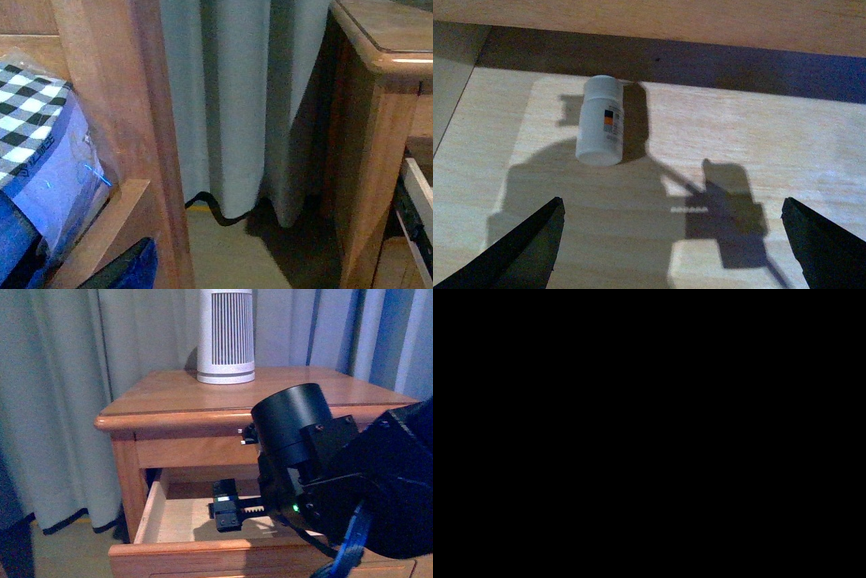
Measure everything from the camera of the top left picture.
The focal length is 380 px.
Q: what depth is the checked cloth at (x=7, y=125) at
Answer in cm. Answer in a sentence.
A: In this image, the depth of the checked cloth at (x=7, y=125) is roughly 23.8 centimetres.
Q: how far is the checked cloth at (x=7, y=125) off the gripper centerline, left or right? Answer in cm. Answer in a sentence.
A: Laterally, the checked cloth at (x=7, y=125) lies away from the gripper tips by 17.7 centimetres left.
